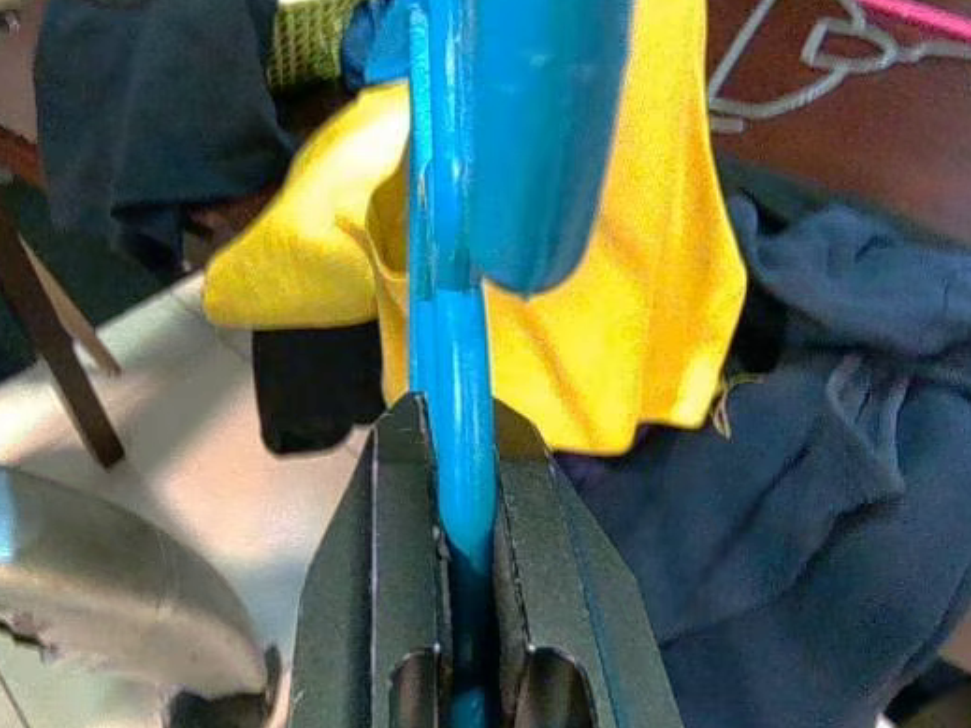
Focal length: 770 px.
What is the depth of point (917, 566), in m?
0.273
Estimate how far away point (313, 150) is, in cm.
46.0
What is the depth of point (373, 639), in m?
0.066
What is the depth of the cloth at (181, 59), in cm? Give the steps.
Physical span: about 14.4 cm
Opposite edges: (43, 30), (264, 77)
Span in pixels = sqrt((264 - 43)^2 + (77 - 30)^2) = 226 px
Depth = focal length * physical span / span in pixels = 770 * 14.4 / 226 = 49.1 cm
